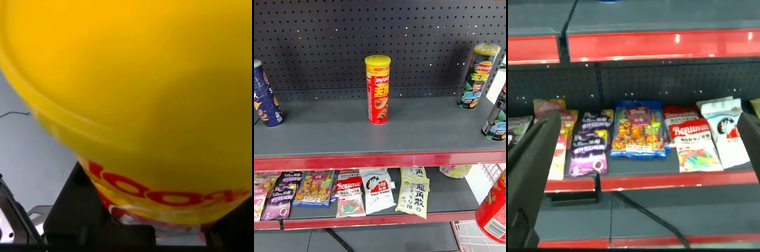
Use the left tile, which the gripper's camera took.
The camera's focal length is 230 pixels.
Not the pixel distance, the real one: how far is the surface at <4, 110> from the surface at <0, 231>? A rough figure will do. Spell it out. one hundred twenty-seven centimetres
Not the pixel distance, the real one: how far is the surface at <8, 94> from the surface at <5, 212>? A rough figure will do. Spell it out. one hundred thirty-three centimetres
Between the surface at <5, 212> and the surface at <4, 110>, what's closest to the camera? the surface at <5, 212>
